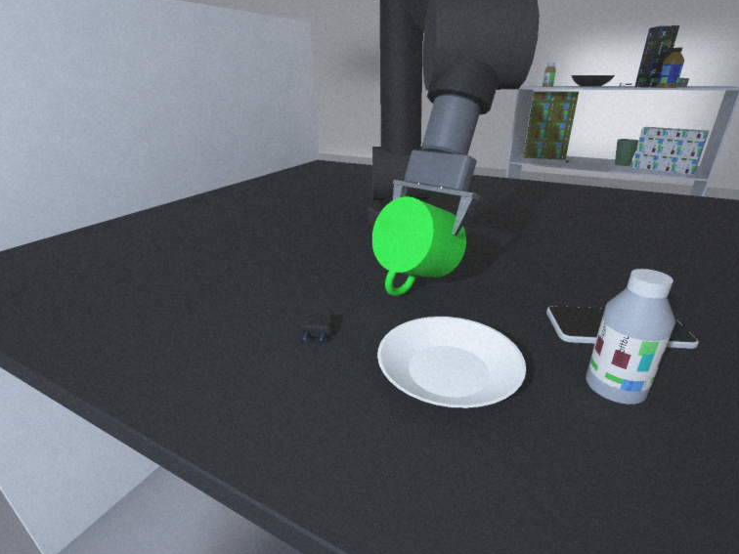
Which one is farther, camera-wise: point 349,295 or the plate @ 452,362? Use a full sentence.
When point 349,295 and the plate @ 452,362 are compared by camera distance, the farther is point 349,295.
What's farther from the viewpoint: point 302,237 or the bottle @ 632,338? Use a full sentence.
Of point 302,237 and the bottle @ 632,338, the camera is farther from point 302,237.
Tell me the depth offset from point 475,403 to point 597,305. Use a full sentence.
Point 597,305 is farther from the camera than point 475,403 by 18.0cm.
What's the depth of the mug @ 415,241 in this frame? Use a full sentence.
The scene depth at the mug @ 415,241 is 46.7cm.
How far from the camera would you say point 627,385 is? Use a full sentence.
Relative to the camera, point 627,385 sits at a depth of 35.9cm.
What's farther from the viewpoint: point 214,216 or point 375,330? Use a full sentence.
Given point 214,216 and point 375,330, the farther one from the lens is point 214,216.
